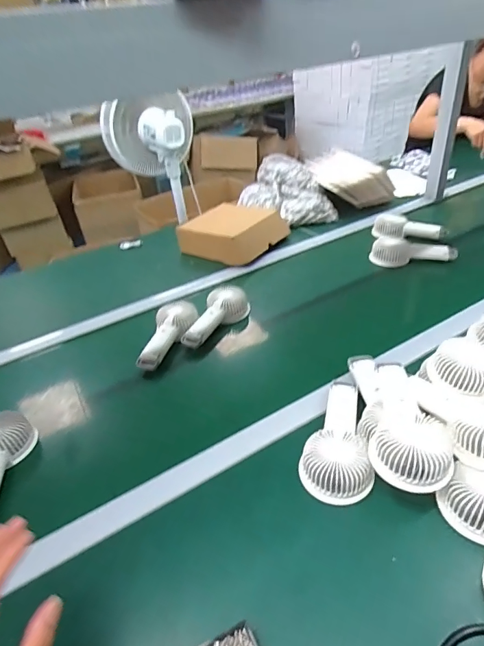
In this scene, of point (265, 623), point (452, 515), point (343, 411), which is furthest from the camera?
point (343, 411)

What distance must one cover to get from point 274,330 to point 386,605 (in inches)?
19.09

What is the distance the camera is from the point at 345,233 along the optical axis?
1074mm

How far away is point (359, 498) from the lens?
1.522 ft

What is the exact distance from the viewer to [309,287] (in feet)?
3.001

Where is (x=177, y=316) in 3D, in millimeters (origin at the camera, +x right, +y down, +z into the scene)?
(-122, -12, 765)

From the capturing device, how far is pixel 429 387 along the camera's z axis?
1.737 ft

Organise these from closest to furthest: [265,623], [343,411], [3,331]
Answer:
[265,623]
[343,411]
[3,331]

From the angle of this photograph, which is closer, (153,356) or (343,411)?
(343,411)

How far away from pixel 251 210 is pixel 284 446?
0.748 m

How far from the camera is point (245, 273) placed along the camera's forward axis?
0.961 meters

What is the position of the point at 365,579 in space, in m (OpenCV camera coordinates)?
(0.124, 0.258, 0.403)

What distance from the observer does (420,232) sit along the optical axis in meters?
0.994

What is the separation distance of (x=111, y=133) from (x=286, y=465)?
1331mm

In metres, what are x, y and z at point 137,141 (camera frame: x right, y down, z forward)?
(-0.386, -0.669, 1.477)

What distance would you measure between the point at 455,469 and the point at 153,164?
4.828 feet

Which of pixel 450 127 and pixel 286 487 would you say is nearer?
pixel 286 487

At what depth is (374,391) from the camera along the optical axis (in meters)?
0.552

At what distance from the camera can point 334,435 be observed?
1.659 feet

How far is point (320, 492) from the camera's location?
0.472m

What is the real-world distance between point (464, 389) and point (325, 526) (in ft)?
0.818

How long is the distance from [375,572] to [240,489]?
16.5 centimetres

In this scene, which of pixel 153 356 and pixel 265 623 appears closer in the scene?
pixel 265 623
